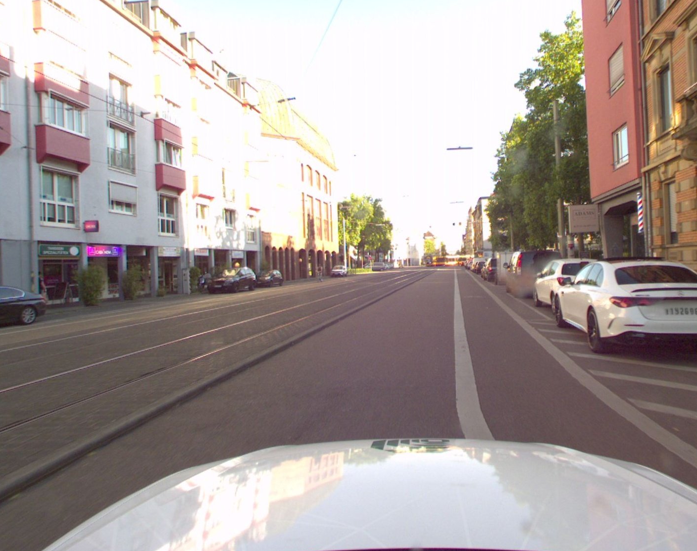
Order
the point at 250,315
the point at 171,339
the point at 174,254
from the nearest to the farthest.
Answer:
1. the point at 171,339
2. the point at 250,315
3. the point at 174,254

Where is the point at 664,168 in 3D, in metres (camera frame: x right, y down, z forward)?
(10.12, -3.38, 14.12)

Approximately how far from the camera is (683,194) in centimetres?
1325

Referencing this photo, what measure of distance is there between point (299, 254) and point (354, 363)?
160 feet

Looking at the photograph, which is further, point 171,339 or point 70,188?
point 70,188

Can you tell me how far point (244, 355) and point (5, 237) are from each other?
1781 centimetres

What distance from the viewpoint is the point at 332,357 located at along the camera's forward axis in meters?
8.02

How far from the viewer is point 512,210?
51.4m

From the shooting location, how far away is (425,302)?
17.1 m

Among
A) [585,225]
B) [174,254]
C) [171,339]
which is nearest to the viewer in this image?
[171,339]

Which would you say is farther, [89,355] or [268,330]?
[268,330]

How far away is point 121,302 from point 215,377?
2315 cm

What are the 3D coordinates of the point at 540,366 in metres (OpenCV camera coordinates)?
(2.73, 1.26, 6.54)

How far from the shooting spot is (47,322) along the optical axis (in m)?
19.9

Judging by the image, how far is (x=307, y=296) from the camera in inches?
878

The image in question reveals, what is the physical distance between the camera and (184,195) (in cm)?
3363

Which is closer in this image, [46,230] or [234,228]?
[46,230]

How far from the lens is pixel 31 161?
22.2 metres

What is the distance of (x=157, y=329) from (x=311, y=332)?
14.8ft

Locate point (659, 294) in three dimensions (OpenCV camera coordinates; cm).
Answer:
(434, 27, 624)

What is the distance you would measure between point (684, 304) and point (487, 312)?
7188 millimetres

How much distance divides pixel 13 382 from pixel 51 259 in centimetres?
1841

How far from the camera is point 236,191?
1629 inches
